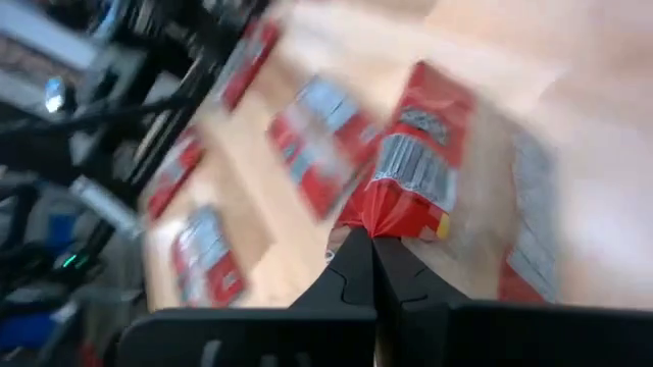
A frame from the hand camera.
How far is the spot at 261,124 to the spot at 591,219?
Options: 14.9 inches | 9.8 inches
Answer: 14.9 inches
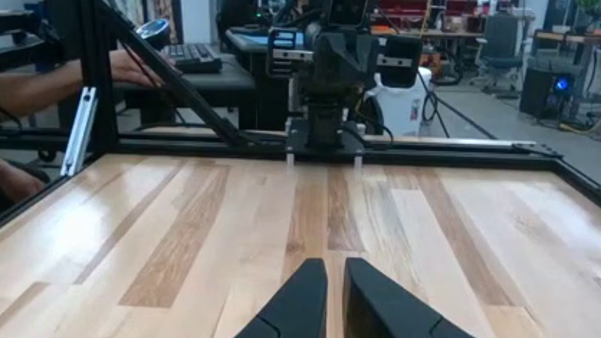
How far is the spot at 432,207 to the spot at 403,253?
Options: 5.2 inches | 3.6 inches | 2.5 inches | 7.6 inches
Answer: 5.2 inches
